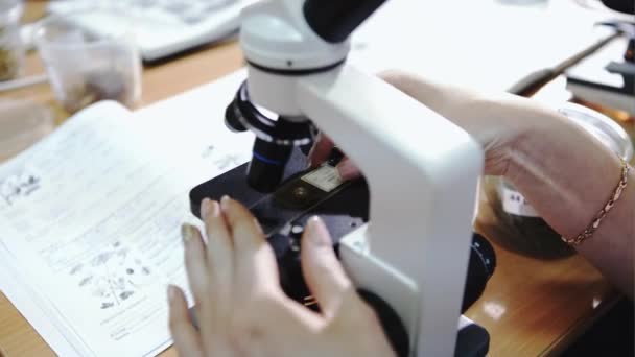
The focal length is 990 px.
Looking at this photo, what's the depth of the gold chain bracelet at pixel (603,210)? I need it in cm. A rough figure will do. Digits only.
62
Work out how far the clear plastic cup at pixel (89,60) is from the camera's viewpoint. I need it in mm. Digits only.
846
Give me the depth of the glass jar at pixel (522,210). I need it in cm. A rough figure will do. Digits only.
66
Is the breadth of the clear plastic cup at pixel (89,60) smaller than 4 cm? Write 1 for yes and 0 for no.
0
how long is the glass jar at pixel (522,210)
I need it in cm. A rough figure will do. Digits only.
11
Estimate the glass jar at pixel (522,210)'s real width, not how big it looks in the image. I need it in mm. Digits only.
79
